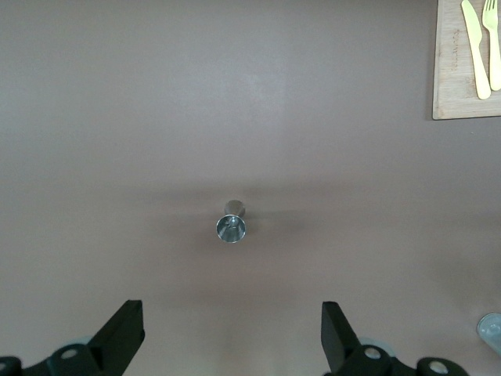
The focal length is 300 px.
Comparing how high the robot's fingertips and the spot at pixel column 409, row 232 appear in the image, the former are lower.
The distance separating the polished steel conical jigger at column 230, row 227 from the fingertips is 333 millimetres.
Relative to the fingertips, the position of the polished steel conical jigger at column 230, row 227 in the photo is higher.
